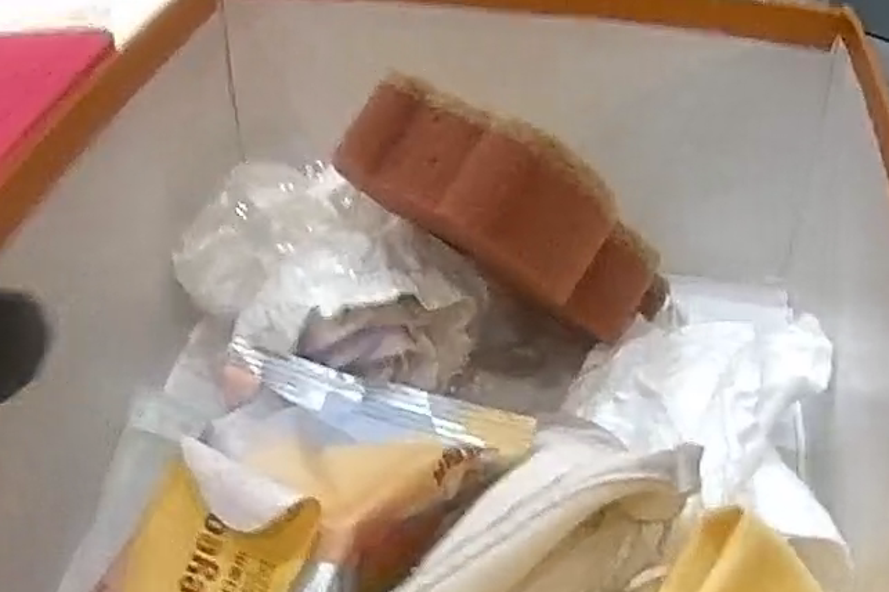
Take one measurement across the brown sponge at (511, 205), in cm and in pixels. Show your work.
Actual span ≈ 3.4 cm
Endpoints: (475, 260), (555, 139)
Apparent span = √((555 − 475)² + (260 − 139)²) = 145 px
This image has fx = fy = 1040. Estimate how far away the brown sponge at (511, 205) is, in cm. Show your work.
Depth = focal length × actual span / apparent span = 1040 × 3.4 / 145 = 24.4 cm
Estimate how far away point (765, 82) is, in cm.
30.5
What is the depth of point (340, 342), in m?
0.265
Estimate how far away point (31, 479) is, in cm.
23.7
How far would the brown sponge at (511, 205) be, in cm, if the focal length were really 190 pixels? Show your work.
Depth = focal length × actual span / apparent span = 190 × 3.4 / 145 = 4.5 cm
